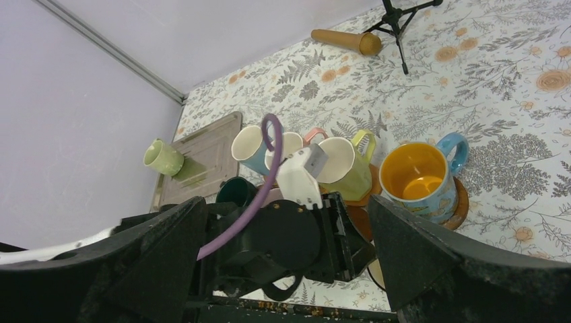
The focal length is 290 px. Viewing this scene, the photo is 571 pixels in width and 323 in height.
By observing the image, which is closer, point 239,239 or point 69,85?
point 239,239

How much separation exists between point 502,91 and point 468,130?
0.281ft

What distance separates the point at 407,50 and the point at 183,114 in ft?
2.57

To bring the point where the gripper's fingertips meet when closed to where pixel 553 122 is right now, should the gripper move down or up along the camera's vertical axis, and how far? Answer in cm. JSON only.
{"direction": "up", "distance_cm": 8.1}

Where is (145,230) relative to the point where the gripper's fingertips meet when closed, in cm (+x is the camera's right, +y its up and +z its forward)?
(-4.6, -0.3, -5.4)

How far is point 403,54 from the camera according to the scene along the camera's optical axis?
24.63 inches

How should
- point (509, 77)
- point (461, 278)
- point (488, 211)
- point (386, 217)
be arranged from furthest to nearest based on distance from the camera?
point (509, 77) → point (488, 211) → point (386, 217) → point (461, 278)

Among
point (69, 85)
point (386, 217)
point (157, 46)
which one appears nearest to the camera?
point (386, 217)

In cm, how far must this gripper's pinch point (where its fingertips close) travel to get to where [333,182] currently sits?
29.4

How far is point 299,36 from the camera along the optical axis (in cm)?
86.7

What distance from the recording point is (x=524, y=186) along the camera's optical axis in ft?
1.33

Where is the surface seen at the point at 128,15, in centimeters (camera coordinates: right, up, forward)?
(-47.4, 44.3, 85.6)

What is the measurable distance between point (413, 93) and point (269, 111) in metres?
0.37

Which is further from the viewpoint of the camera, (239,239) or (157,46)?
(157,46)

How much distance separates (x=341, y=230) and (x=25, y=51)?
96.6 centimetres

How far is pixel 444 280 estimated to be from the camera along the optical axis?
77 mm

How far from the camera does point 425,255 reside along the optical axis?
0.285 ft

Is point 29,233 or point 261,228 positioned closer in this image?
point 261,228

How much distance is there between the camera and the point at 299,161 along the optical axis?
326mm

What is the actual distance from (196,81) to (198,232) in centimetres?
105.7

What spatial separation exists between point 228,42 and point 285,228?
0.84 m

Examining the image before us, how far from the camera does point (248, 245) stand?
205mm

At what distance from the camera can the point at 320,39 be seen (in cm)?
78.7

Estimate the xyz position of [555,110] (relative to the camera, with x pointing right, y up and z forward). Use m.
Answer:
(0.394, 0.080, 0.425)

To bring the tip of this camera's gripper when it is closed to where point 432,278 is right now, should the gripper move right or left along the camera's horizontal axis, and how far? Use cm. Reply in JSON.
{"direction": "right", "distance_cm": 4.2}

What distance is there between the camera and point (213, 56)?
3.182 ft

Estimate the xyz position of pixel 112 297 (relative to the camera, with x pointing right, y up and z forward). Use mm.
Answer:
(-44, -33, 71)
